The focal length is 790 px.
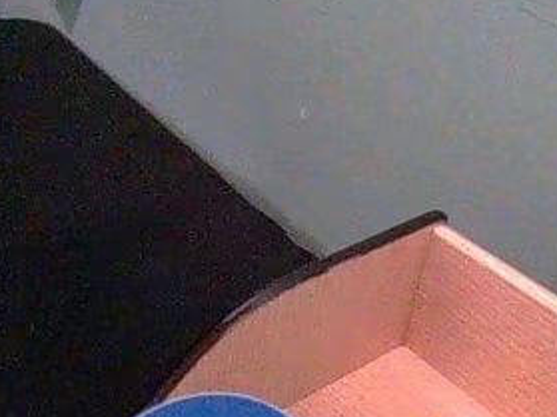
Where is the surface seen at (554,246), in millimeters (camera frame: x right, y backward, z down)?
(114, -338, 17)

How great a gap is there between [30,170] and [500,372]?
14.90 inches

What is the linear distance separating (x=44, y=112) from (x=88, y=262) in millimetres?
196

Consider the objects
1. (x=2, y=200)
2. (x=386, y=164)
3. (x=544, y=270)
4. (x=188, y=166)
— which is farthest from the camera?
(x=188, y=166)

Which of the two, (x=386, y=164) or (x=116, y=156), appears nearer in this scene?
(x=386, y=164)

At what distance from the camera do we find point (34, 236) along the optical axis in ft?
1.561

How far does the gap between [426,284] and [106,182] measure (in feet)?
1.008

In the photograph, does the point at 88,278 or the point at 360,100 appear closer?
the point at 360,100

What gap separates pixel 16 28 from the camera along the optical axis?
0.737m

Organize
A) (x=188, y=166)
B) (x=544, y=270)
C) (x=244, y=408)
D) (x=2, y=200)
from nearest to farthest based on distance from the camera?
(x=244, y=408)
(x=544, y=270)
(x=2, y=200)
(x=188, y=166)

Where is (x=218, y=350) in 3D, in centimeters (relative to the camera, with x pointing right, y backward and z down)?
(-1.7, -22.5, 4.1)

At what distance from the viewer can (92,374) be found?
0.384 meters

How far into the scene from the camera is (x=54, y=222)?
19.27 inches

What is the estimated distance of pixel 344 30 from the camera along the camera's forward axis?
0.412 metres

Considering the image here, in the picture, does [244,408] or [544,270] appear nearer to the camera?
[244,408]

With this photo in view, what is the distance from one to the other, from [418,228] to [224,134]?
0.295 metres

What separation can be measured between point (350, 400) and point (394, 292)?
0.132ft

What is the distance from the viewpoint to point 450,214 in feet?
1.258

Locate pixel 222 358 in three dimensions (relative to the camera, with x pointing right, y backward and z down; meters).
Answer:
(-0.017, -0.228, 0.044)

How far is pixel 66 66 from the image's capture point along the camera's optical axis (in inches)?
26.69

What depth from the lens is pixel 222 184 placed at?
538 millimetres

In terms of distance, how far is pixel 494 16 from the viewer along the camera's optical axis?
0.333 metres

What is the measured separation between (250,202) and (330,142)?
4.24 inches
